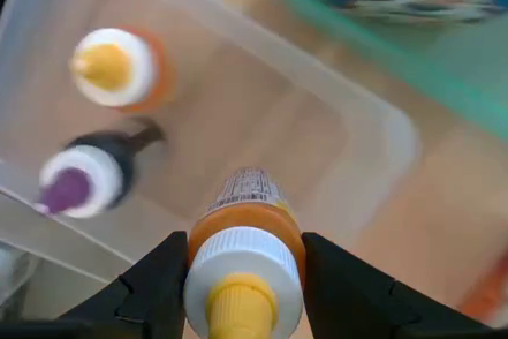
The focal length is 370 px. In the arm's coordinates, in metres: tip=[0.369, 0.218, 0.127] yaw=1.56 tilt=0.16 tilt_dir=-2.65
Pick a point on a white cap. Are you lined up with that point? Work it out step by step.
White cap: at (242, 250)
Spot straight below the gripper: (243, 248)
Gap right in the picture ≈ 0.000 m
Gap up in the picture ≈ 0.011 m
Picture right, in the arm's axes = (cos(yaw), sin(yaw)) = (cos(1.56), sin(1.56)) = (0.011, 1.000)
Picture up, in the arm's axes = (-sin(yaw), cos(yaw)) = (-1.000, 0.011)
Move = gap right * picture right + gap up * picture up = 0.000 * (0.011, 1.000) + 0.011 * (-1.000, 0.011) = (-0.011, 0.000) m
Goal = tip + move = (0.369, 0.218) + (-0.011, 0.000) = (0.358, 0.218) m
Distance to move = sqrt((-0.011)^2 + 0.000^2) = 0.011 m
Lined up (within 0.02 m)? 0.011 < 0.02, so yes
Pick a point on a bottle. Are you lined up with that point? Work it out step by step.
Bottle: at (244, 281)
Spot straight below the gripper: (243, 248)
Gap right in the picture ≈ 0.000 m
Gap up in the picture ≈ 0.005 m (measured parallel to the ground, though from here the point appears below the landing spot)
Picture right, in the arm's axes = (cos(yaw), sin(yaw)) = (cos(1.56), sin(1.56)) = (0.011, 1.000)
Picture up, in the arm's axes = (-sin(yaw), cos(yaw)) = (-1.000, 0.011)
Move = gap right * picture right + gap up * picture up = 0.000 * (0.011, 1.000) + 0.005 * (-1.000, 0.011) = (-0.005, 0.000) m
Goal = tip + move = (0.369, 0.218) + (-0.005, 0.000) = (0.364, 0.218) m
Distance to move = sqrt((-0.005)^2 + 0.000^2) = 0.005 m
Lined up (within 0.02 m)? 0.005 < 0.02, so yes
